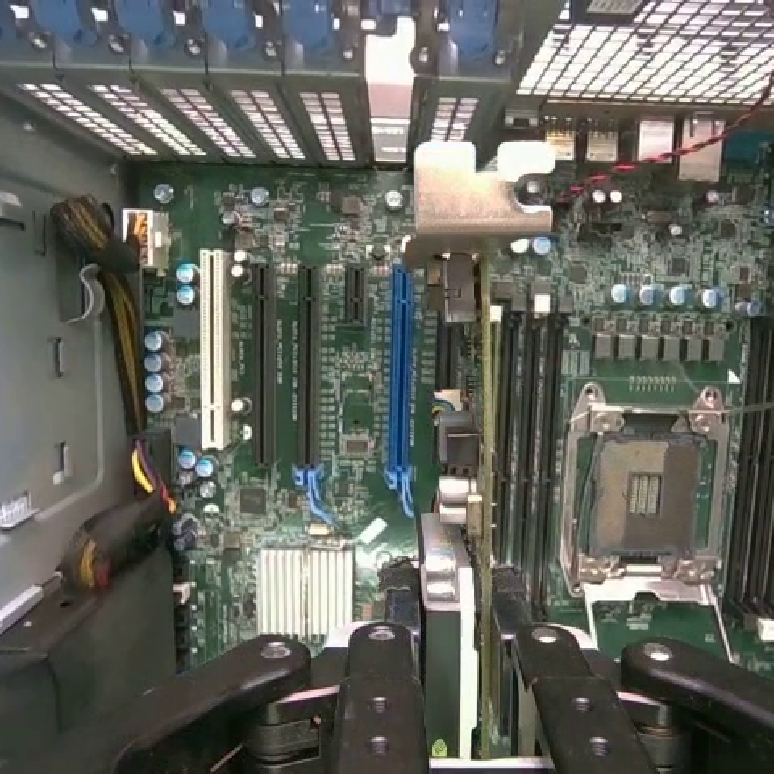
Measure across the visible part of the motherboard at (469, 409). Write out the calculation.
Actual size ~ 27.4 cm
Endpoints: (147, 401), (750, 416)
Apparent size = sqrt((750 - 147)**2 + (416 - 401)**2) = 603 px
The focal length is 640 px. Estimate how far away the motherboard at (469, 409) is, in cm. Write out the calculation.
Distance from the camera = focal length * actual size / apparent size = 640 * 27.4 / 603 = 29.1 cm
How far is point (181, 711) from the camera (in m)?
0.083
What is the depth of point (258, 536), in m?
0.294
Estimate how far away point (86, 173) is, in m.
0.241
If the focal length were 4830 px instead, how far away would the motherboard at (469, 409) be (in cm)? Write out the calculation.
Distance from the camera = focal length * actual size / apparent size = 4830 * 27.4 / 603 = 219.5 cm
